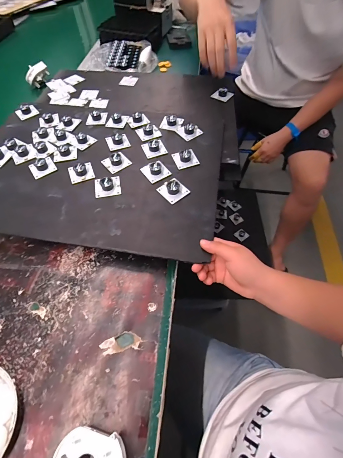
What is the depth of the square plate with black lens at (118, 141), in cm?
50.9
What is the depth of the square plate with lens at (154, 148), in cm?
49.6
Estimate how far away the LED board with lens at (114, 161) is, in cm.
47.3
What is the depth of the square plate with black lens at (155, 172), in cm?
46.1
